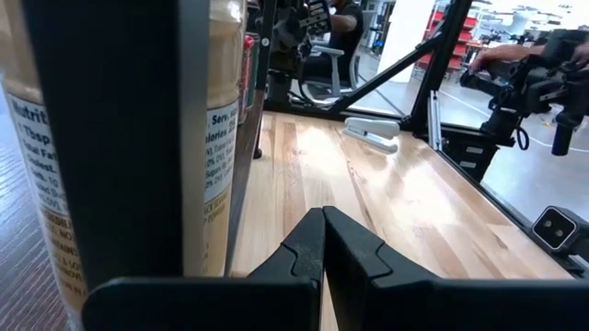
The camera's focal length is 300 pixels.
> From the camera, how far is pixel (420, 220)? Roughly is fine. Spell it out.
Four hundred ten millimetres
> please estimate depth for pixel (411, 186)
Roughly is fine. Spell it out.
Four hundred ninety-six millimetres
> What's the distance to pixel (271, 34) from the camera position? Roughly is fine. Spell it out.
Four hundred sixty-three millimetres
> What's the distance from my viewpoint to pixel (441, 270)? Roughly is fine. Spell it out.
Three hundred twenty-six millimetres
> Next: depth of pixel (437, 170) minus depth of pixel (250, 183). Roughly is fine. Spell it out.
One hundred fifty-eight millimetres
> What's the z-distance of pixel (534, 164) from the camera? Roughly is fine. Spell it out.
Two thousand nine hundred six millimetres
